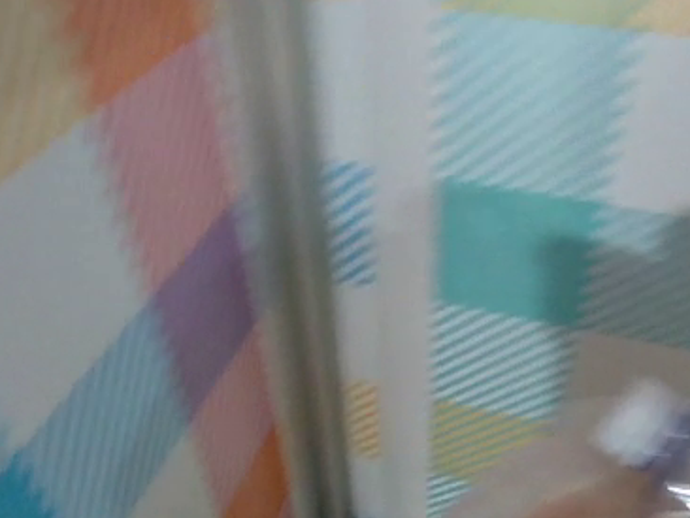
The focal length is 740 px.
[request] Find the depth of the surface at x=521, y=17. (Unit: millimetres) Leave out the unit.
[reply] 330
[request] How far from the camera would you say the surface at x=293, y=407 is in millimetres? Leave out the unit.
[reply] 506
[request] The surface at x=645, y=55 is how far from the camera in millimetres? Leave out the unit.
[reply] 319
